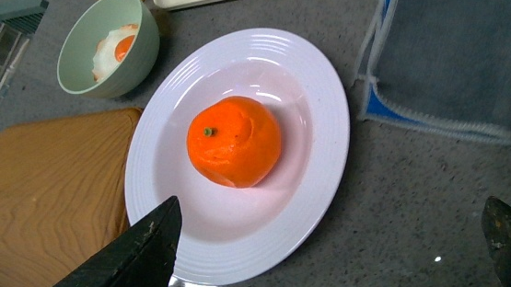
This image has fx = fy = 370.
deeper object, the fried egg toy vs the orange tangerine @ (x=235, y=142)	fried egg toy
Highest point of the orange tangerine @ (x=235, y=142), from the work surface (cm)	6
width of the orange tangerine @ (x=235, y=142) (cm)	7
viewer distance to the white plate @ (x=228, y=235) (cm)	28
